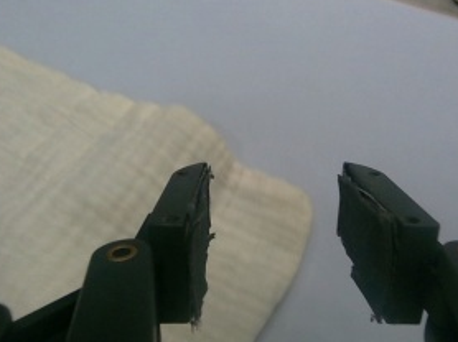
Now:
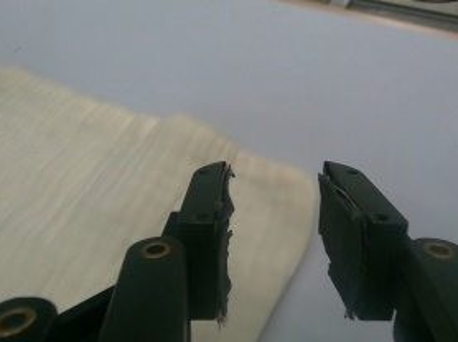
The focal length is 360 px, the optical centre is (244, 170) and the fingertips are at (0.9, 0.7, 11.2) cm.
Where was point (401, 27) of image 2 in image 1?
[397, 5]
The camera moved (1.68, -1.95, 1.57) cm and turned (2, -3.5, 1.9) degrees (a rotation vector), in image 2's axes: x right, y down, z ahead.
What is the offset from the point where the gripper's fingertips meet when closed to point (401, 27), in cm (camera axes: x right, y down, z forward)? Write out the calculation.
Same point in image 1: (397, 5)
Lens distortion: small
Corrected for the turn = (397, 5) rotated by (-2, 3.5, -1.9) degrees = (416, 10)
Disparity in y = 10 − 27 = -17 px
Pixels from centre = 10 − 170 = -160 px
Depth = (focal length × move down − pixels from centre × move ahead) ÷ disparity = (360 × (-1.95) − (-160) × 1.57) ÷ (-17) = (-702 − (-251.2)) ÷ (-17) = -450.8 ÷ (-17) = 26.5 cm
Right of the camera ≈ 11.6 cm
Down from the camera ≈ -10.7 cm
Offset = (right, down, depth) − fingertips = (11.6, -10.7, 26.5) − (0.9, 0.7, 11.2) = (10.7, -11.4, 15.3) cm
Would the fingertips close on that exact spot? no
